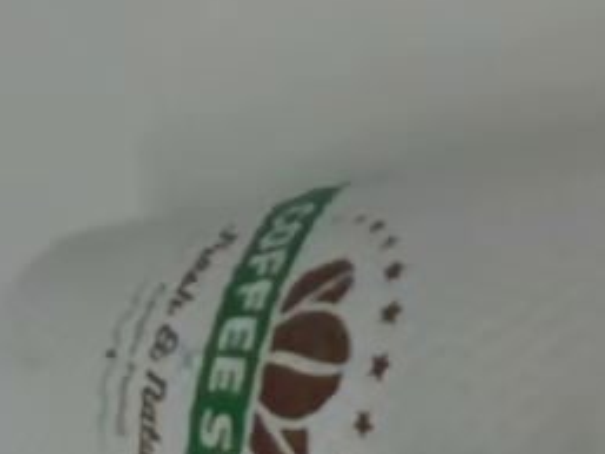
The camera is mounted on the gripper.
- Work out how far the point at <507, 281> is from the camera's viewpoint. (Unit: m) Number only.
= 0.151
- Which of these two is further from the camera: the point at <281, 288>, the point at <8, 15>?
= point at <8, 15>
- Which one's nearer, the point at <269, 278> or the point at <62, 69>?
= point at <269, 278>
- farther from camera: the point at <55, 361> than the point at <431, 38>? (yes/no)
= No.
